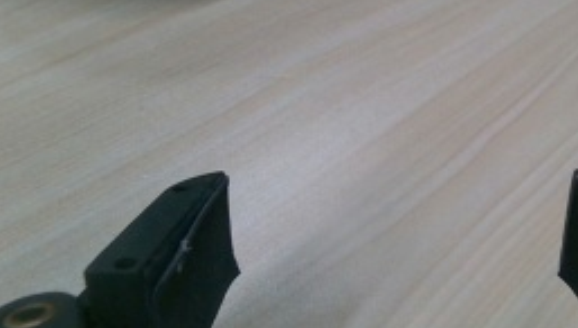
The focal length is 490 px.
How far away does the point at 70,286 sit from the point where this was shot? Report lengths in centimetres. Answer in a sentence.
The camera sees the point at 70,286 at a depth of 13.6 cm.
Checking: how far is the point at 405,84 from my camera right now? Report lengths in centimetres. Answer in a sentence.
The distance between the lens and the point at 405,84 is 18.2 cm.
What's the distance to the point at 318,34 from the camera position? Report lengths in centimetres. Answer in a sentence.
The point at 318,34 is at a depth of 18.9 cm.
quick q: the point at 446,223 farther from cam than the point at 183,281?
Yes.
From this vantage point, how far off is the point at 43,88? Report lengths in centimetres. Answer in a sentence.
Along the camera's viewing axis, the point at 43,88 is 16.4 cm out.
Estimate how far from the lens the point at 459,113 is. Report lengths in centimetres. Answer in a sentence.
Seen from the camera, the point at 459,113 lies at a depth of 17.8 cm.
